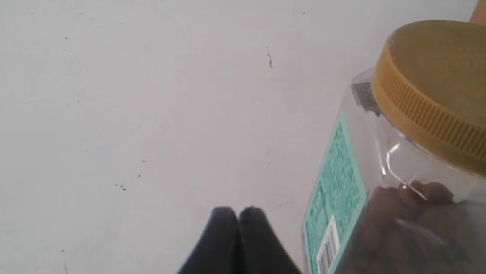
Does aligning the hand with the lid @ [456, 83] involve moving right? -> yes
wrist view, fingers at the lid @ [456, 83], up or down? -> up
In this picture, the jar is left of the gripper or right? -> right
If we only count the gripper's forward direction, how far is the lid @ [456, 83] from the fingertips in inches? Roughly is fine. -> about 3 inches
